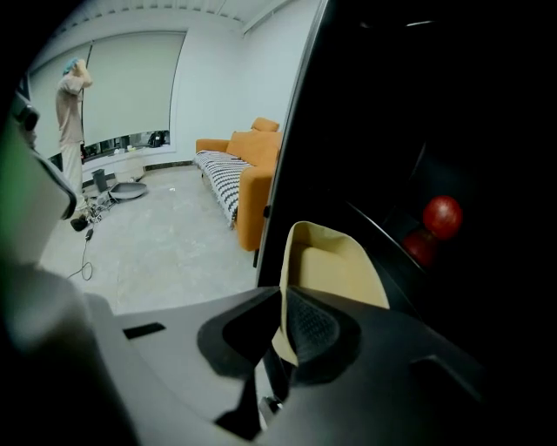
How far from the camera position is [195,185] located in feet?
4.67

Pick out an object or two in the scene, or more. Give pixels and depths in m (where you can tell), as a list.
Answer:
- container [336,267]: 0.170 m
- person [70,92]
- red fruit [443,215]

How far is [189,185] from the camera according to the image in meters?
1.42

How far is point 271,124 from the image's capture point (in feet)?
3.71

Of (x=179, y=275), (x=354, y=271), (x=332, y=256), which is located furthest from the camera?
(x=179, y=275)

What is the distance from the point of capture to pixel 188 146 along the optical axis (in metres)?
1.83

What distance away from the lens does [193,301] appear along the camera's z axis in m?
0.48

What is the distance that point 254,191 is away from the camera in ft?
1.50

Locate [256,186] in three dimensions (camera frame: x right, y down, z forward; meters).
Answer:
(-0.093, -0.118, 0.450)

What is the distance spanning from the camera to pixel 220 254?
747 millimetres

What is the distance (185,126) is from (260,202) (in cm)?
243.9

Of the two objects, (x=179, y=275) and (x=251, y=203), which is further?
(x=179, y=275)

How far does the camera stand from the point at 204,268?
0.64 meters

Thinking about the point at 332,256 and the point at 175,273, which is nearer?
the point at 332,256

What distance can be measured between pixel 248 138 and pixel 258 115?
0.48 metres

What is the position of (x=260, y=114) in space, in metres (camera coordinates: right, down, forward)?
(-0.260, -1.250, 1.292)

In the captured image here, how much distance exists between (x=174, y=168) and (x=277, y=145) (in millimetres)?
2118

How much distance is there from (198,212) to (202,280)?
2.139 feet
